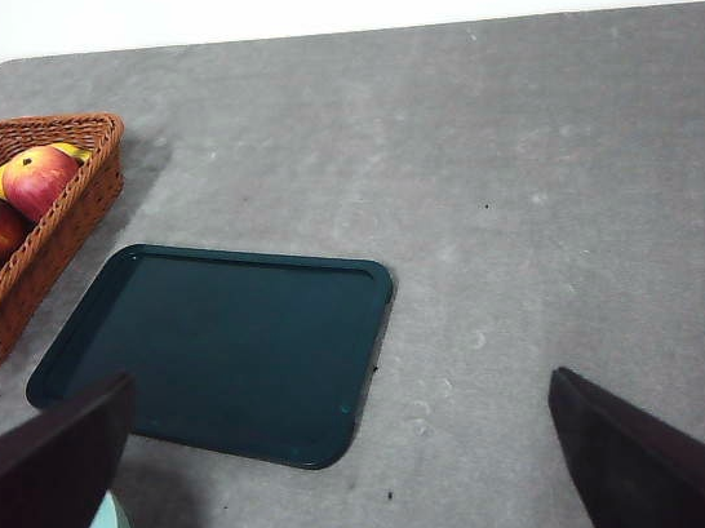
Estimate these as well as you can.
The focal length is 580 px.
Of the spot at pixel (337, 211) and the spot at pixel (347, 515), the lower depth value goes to the spot at pixel (347, 515).
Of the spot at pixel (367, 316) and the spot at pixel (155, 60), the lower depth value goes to the spot at pixel (367, 316).
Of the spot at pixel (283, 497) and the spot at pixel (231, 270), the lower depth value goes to the spot at pixel (283, 497).
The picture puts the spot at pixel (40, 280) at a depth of 49 cm.
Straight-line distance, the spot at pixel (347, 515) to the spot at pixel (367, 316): 13 cm.
